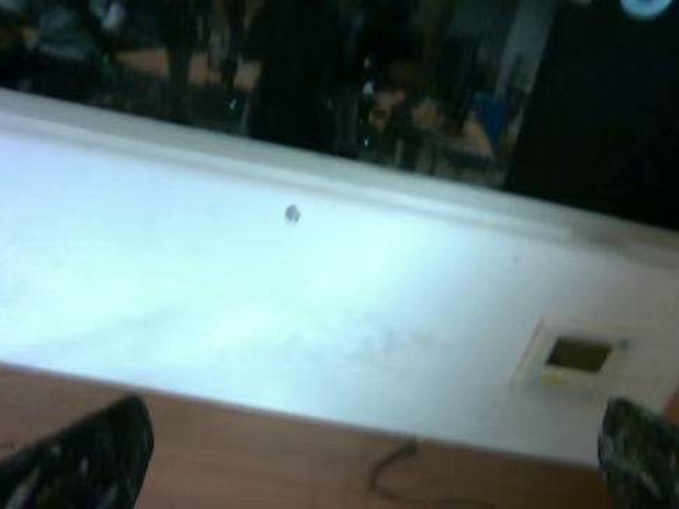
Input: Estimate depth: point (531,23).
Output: about 48.3 centimeters
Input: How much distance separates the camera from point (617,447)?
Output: about 8.4 centimeters
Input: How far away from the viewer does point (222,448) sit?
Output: about 65.0 centimeters
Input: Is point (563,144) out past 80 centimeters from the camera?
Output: no
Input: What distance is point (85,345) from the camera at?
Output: about 69.4 centimeters
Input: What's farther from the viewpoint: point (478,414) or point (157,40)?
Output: point (478,414)
